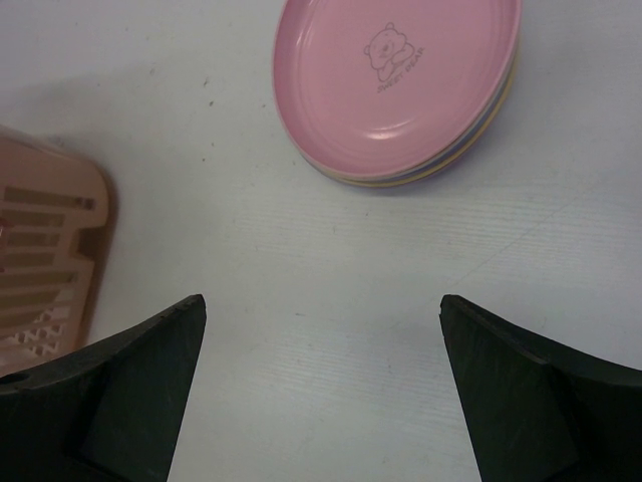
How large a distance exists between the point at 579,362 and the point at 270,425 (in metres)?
0.352

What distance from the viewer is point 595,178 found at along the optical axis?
28.4cm

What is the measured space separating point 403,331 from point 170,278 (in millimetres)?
269

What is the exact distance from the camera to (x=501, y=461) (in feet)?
0.327

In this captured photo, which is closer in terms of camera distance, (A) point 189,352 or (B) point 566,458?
(B) point 566,458

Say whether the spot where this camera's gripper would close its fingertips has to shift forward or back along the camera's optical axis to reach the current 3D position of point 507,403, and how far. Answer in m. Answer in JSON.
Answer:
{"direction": "back", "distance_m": 0.053}

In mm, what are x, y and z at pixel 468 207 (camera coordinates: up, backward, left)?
(29, -319, -116)

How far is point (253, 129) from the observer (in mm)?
410

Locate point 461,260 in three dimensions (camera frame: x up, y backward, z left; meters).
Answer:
(-0.014, -0.319, -0.110)

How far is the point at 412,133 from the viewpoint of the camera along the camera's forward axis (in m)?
0.289

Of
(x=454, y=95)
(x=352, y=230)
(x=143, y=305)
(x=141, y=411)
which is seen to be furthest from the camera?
(x=143, y=305)

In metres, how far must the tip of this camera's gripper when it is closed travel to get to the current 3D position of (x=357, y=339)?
0.213

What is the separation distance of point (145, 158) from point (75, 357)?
0.435 meters

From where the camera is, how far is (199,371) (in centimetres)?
42.1

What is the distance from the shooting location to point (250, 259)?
402 mm

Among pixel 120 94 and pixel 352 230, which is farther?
pixel 120 94

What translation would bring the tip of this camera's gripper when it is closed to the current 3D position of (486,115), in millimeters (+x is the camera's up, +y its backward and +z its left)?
(110, -118, -111)

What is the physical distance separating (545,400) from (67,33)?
704 millimetres

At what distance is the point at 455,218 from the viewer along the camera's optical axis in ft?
1.058

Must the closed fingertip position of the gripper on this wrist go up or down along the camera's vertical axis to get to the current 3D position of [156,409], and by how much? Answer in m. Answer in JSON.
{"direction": "down", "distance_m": 0.022}

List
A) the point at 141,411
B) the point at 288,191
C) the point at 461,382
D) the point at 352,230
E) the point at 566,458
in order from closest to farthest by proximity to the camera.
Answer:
1. the point at 566,458
2. the point at 141,411
3. the point at 461,382
4. the point at 352,230
5. the point at 288,191

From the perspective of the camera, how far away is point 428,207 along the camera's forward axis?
332 millimetres

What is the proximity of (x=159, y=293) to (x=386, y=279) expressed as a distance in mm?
266

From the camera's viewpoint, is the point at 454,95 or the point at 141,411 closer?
the point at 141,411

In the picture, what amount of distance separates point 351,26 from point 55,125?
1.523 feet

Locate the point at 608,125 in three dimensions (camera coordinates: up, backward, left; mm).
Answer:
(86, -283, -205)

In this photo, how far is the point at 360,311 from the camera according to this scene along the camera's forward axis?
0.351 meters
